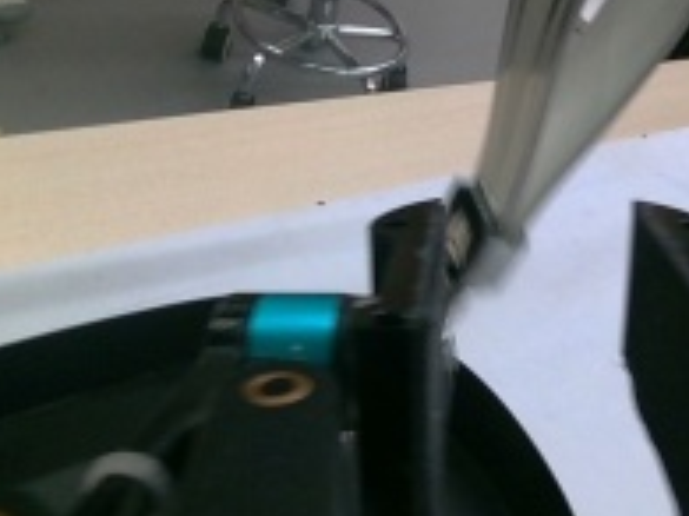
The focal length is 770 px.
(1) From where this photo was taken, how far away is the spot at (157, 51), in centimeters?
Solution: about 150.1 cm
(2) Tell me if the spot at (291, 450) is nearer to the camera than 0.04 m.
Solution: no
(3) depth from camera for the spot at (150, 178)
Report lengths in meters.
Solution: about 0.322 m
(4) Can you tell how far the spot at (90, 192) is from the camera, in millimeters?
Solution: about 309 mm
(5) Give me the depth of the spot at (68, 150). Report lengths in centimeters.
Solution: about 32.4 cm
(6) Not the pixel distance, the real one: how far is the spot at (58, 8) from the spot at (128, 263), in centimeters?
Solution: about 142.8 cm
